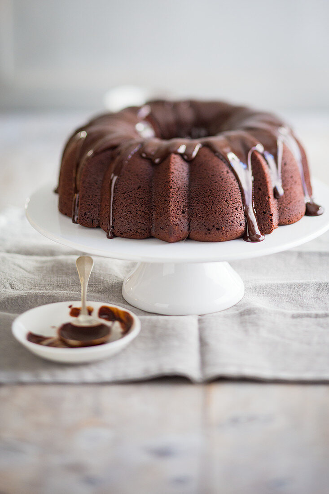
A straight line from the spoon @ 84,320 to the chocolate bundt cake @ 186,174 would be 17.4 cm long.
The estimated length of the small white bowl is 10.6 cm.
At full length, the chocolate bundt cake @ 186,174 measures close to 24.3 cm.
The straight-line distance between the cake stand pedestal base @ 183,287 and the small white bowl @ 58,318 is 13.4 cm.
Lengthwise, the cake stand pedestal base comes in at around 12.2 cm.
